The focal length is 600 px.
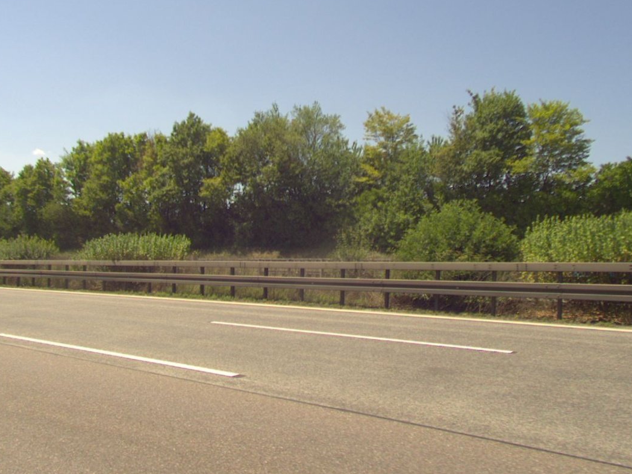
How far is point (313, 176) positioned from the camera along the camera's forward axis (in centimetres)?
4685

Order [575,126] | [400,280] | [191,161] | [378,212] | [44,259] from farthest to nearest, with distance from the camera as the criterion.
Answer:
[191,161], [378,212], [575,126], [44,259], [400,280]

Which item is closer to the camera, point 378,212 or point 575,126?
point 575,126

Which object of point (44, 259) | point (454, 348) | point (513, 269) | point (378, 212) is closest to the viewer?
point (454, 348)

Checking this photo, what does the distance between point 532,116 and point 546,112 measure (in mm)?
950

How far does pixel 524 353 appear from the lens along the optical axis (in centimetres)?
861

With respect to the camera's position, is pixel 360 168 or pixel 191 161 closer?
pixel 360 168

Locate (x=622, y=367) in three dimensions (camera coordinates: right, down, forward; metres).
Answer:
(3.67, 1.53, 7.65)

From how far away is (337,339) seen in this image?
9918 mm

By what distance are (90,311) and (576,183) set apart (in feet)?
96.9

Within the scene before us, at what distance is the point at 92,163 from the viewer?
64.1m

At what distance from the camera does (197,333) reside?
34.7 feet

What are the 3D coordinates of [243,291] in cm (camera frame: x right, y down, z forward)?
(-226, 165, 1854)

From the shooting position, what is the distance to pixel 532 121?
38186 mm

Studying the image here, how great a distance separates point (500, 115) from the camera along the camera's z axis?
3832 centimetres

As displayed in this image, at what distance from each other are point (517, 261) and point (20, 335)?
11423 millimetres

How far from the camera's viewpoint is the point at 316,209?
45999 millimetres

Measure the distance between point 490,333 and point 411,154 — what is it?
108 feet

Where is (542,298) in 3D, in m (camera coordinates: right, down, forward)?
(4.61, 1.23, 12.88)

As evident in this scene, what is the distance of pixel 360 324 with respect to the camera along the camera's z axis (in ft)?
39.5

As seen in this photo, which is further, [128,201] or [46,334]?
[128,201]

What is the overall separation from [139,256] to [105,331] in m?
11.3

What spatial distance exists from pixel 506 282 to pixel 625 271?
2.16 meters
